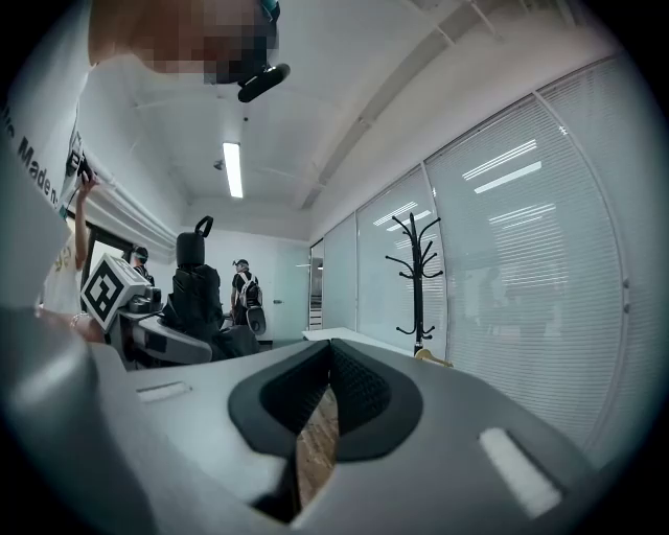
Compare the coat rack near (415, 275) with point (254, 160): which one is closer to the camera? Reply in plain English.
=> The coat rack near (415, 275), by the look of it.
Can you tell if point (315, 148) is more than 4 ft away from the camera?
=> Yes
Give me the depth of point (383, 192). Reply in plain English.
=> 6.6 ft from the camera.
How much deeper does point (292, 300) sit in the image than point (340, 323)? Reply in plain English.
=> By about 4.0 ft.
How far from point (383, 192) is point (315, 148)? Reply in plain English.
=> approx 5.4 ft
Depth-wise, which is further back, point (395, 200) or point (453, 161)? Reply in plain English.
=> Farther: point (395, 200)
